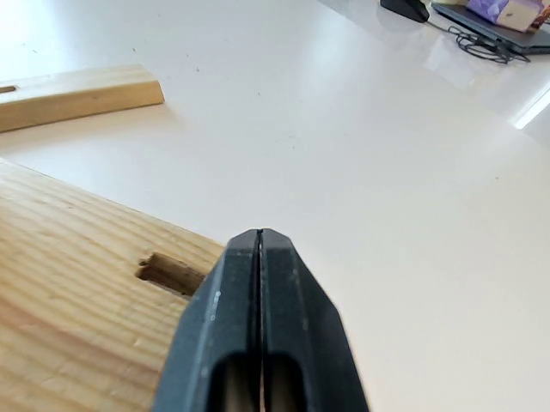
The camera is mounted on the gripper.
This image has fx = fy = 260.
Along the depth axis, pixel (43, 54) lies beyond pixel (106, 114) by 3.1 cm.
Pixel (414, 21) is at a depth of 49.9 cm.
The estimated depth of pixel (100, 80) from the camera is 17.8 cm.
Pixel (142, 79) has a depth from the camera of 18.8 cm.
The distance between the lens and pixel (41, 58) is 20.7 cm.
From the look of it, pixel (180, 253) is 10.0 cm from the camera.
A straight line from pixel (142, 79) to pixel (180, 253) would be 15.5 cm long.
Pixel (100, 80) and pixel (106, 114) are 2.3 cm apart.
